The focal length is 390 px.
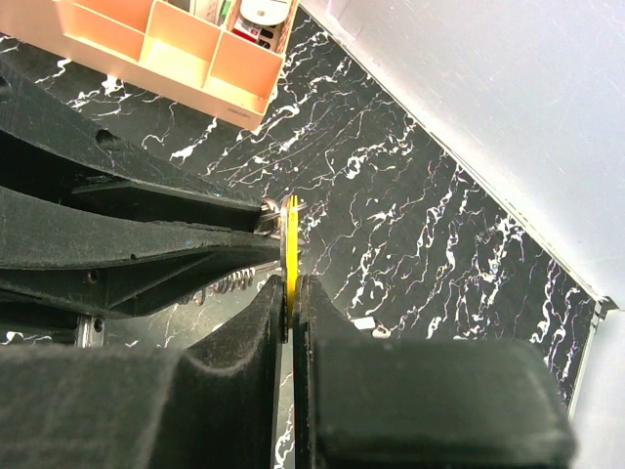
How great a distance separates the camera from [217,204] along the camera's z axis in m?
0.153

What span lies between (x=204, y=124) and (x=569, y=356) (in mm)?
715

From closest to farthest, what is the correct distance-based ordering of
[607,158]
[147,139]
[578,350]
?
[147,139]
[607,158]
[578,350]

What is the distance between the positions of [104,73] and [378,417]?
57.0cm

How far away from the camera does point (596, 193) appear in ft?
2.090

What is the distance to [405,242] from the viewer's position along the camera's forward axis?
59.6 centimetres

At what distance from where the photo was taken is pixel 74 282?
0.434ft

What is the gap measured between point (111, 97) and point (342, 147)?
32.5cm

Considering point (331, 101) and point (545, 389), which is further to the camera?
point (331, 101)

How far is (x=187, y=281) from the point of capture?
174mm

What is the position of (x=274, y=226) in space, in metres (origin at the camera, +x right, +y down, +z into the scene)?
(-0.017, -0.005, 0.173)

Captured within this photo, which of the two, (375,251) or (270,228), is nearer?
(270,228)

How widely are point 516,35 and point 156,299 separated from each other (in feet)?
1.999

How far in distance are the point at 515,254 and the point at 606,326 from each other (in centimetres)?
26.7

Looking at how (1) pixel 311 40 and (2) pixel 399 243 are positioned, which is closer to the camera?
(2) pixel 399 243

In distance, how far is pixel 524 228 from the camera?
722mm

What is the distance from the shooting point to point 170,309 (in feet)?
1.422

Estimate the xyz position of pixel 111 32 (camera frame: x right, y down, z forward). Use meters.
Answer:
(-0.242, -0.246, 0.456)

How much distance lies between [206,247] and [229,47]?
0.429m

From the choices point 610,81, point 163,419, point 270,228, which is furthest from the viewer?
point 610,81

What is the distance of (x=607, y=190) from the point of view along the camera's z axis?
2.041 ft

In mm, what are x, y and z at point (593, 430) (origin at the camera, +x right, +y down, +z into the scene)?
(462, 317, 627)

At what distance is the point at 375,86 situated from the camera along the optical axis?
2.211 ft
